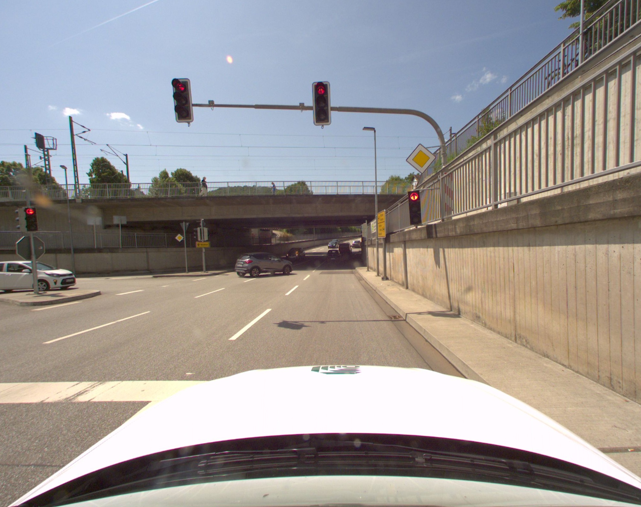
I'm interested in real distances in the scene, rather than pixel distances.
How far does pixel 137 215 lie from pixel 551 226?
102 ft

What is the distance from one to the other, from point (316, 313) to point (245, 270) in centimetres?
1187

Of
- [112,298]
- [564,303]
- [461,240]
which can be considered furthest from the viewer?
[112,298]

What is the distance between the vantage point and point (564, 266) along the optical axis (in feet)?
10.7

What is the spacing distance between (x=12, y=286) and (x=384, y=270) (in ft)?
56.9

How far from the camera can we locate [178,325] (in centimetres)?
651

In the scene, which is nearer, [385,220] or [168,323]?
[168,323]

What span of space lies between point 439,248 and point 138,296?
11.0m

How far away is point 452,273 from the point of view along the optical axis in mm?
6580

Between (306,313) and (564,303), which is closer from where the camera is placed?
(564,303)

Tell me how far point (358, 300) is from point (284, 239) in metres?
45.7

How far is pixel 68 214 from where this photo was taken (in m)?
26.6

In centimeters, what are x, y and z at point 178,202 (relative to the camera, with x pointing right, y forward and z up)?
(-1219, 2603, 432)

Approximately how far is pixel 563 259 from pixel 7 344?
28.4ft

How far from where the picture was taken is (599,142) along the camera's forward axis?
2895 millimetres

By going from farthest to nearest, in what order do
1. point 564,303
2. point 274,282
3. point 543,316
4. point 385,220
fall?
point 274,282
point 385,220
point 543,316
point 564,303

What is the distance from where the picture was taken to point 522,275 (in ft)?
13.3

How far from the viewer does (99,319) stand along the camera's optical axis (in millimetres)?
7485

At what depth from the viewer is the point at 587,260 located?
9.69ft

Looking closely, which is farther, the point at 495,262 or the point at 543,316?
the point at 495,262

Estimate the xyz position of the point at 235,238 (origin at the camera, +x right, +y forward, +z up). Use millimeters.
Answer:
(-10178, 36177, 1753)

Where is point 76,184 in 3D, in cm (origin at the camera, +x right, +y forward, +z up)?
(-1955, 2455, 544)

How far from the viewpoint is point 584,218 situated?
2821 mm
